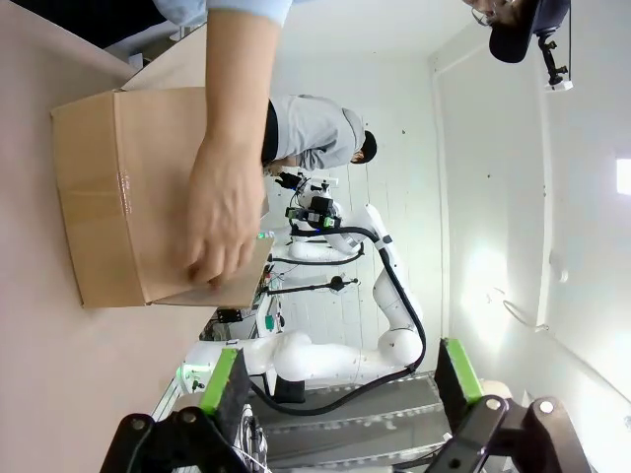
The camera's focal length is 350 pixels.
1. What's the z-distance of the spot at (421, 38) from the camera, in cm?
Approximately 256.8 cm.
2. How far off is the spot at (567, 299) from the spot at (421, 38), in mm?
Somewhere around 2325 mm.
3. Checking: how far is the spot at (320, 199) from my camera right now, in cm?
Close to 97.6 cm.
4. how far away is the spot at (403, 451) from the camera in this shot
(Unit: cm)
Its depth is about 297.0 cm.
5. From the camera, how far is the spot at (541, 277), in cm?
It's roughly 197.4 cm from the lens.
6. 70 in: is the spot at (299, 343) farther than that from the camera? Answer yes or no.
No
